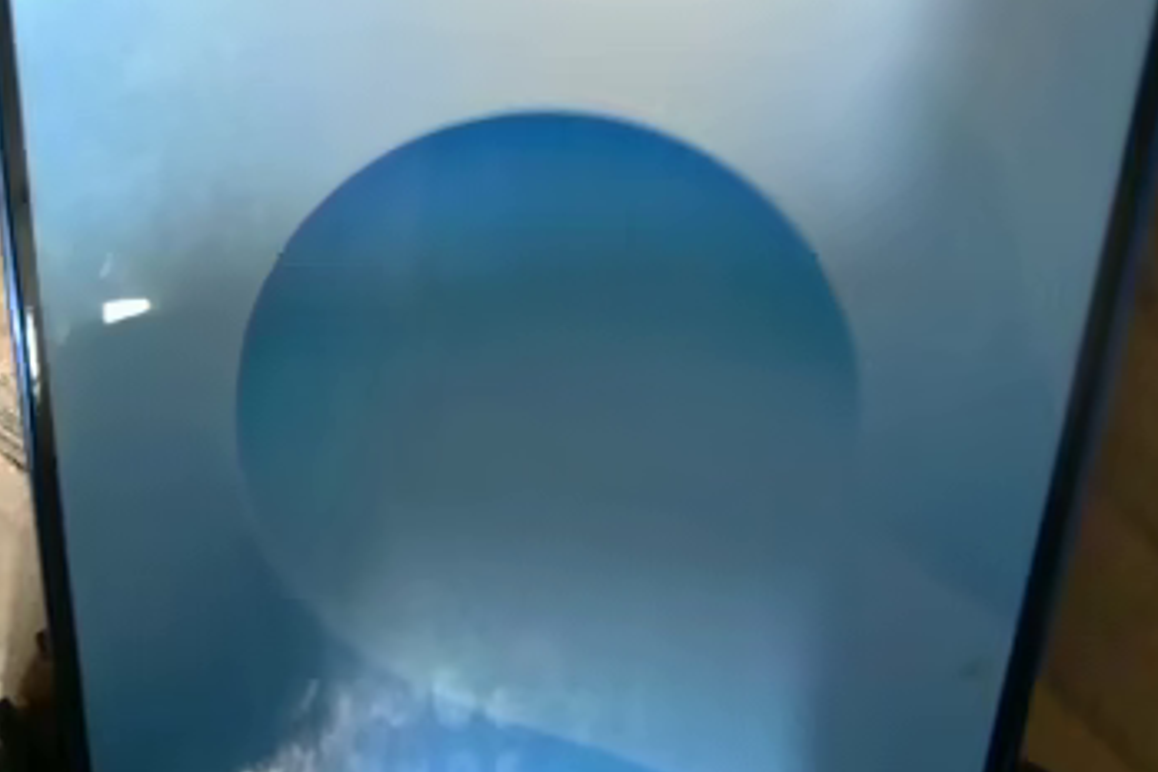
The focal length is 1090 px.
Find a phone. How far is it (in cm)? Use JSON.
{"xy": [574, 158], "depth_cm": 7.2}
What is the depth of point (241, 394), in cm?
8.0
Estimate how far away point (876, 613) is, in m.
0.08
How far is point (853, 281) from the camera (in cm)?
7.5
